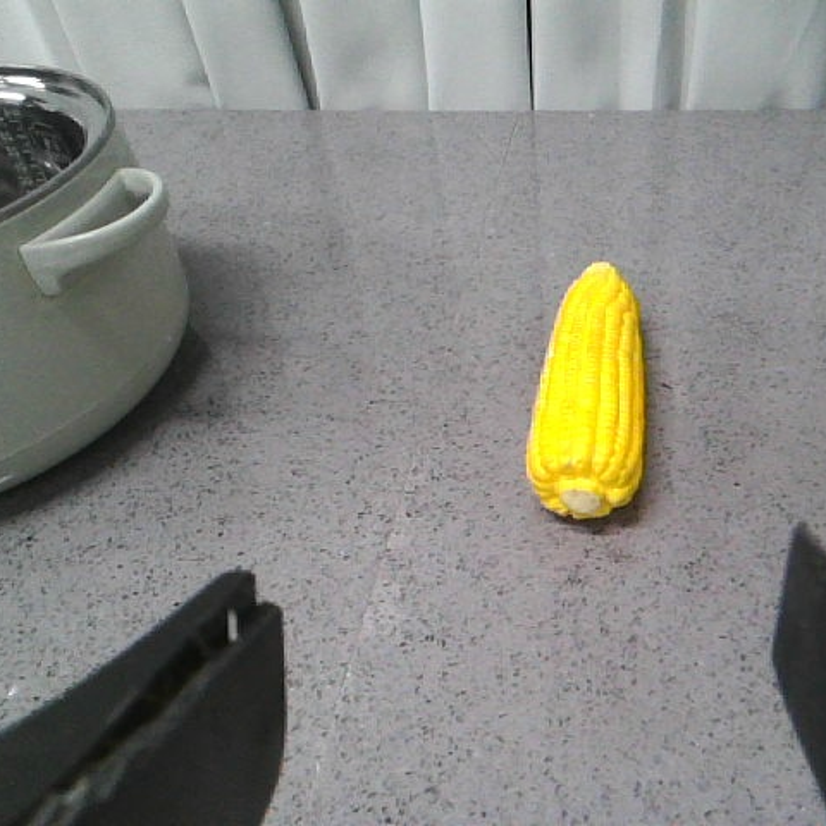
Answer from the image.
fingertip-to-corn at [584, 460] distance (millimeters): 237
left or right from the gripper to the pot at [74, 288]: left
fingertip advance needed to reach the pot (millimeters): 265
